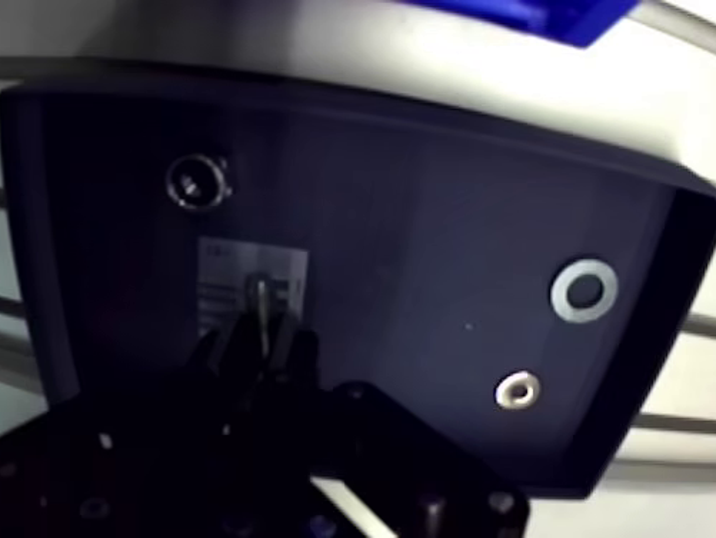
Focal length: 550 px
The estimated distance from the surface at (x=652, y=211) to the surface at (x=652, y=116) is 3.0 cm.
The estimated distance from the surface at (x=368, y=318) to the surface at (x=186, y=83) is 9.3 cm.
The estimated distance from the surface at (x=673, y=87) to the surface at (x=502, y=341) is 10.2 cm.
The front-to-back separation from the surface at (x=186, y=83) back to the surface at (x=652, y=211) is 2.2 cm.
